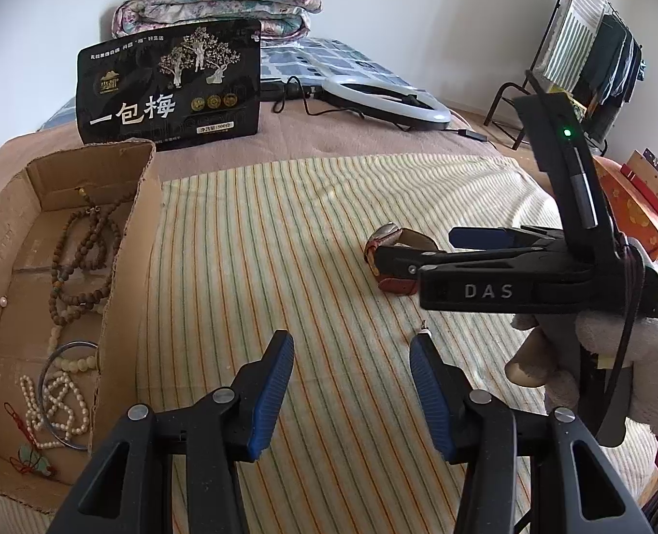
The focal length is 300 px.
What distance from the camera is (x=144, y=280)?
18.3cm

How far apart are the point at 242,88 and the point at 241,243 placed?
0.209 meters

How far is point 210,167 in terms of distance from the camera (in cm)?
28.9

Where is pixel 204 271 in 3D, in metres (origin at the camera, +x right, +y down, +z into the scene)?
(-0.091, 0.003, 0.203)

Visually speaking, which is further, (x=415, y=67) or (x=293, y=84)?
(x=415, y=67)

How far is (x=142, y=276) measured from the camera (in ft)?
0.584

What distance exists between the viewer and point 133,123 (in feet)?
0.872

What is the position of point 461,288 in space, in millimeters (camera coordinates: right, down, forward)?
(56, 9, 118)

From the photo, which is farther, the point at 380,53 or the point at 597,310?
the point at 380,53

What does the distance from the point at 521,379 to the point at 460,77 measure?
6.944 feet

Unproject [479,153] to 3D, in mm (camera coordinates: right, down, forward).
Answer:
(258, -198, 442)

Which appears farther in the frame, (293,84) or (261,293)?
(293,84)

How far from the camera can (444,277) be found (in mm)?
121

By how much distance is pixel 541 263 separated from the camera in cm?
10.8

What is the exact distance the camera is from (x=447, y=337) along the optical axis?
20.0 centimetres

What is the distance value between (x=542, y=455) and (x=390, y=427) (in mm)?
112

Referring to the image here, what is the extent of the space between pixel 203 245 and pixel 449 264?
178 mm

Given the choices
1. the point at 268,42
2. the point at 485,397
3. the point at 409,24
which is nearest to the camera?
the point at 485,397

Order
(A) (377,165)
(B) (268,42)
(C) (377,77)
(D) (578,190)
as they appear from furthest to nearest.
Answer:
(B) (268,42) → (C) (377,77) → (A) (377,165) → (D) (578,190)

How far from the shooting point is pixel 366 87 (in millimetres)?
551

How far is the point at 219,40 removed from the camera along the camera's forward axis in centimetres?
25.5

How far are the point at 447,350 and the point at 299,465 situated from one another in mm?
126

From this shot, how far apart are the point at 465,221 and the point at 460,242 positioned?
69 millimetres
